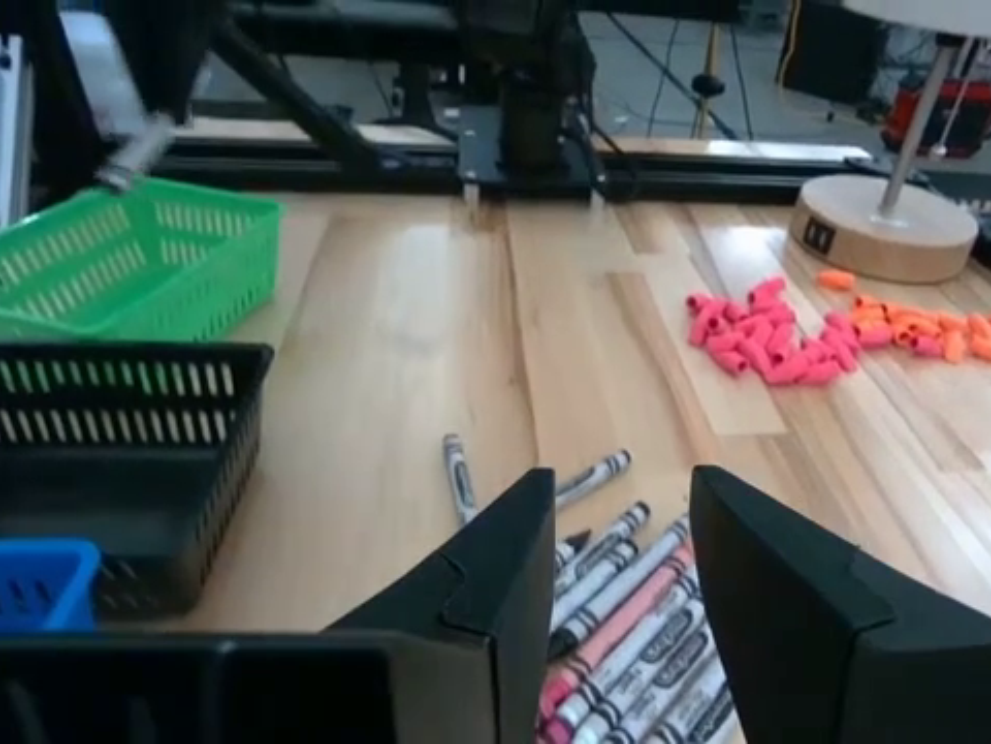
To approach the grey crayon at (455, 461) from the side facing the grey-white crayon at (616, 463), do I come in from the left or right, in the camera view?
right
If the grey-white crayon at (616, 463) were in the middle of the frame, which direction, right or left, would the camera turn to put the grey crayon at (455, 461) there instead?
left
